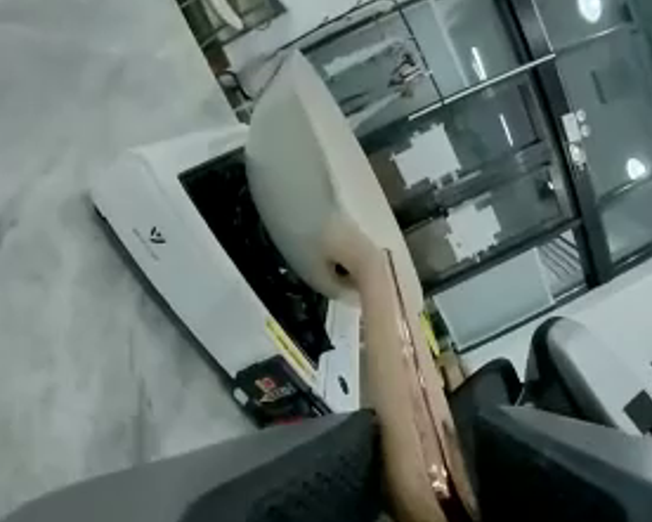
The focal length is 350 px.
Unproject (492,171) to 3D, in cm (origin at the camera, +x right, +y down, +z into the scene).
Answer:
(143.4, -79.6, 282.3)

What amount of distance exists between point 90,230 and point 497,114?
3117mm

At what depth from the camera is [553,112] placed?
8.181 ft

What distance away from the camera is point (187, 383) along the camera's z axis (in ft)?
0.90

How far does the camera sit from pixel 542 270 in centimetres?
316.5

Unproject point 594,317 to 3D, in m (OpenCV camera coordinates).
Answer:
(2.680, 0.636, 2.950)

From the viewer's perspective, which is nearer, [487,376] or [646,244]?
[487,376]

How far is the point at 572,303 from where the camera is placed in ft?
10.16

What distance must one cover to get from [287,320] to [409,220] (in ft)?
9.44

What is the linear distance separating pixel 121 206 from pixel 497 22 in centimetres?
327.2

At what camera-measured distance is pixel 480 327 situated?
3.45 m

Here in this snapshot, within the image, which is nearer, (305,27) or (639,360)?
(305,27)

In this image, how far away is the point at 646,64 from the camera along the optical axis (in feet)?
7.38

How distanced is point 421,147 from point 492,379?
251.6 centimetres

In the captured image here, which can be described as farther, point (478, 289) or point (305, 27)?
point (478, 289)

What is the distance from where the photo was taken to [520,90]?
2523 millimetres

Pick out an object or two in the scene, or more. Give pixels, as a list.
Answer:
- handle (400, 386)

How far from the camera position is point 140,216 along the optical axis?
24.1cm
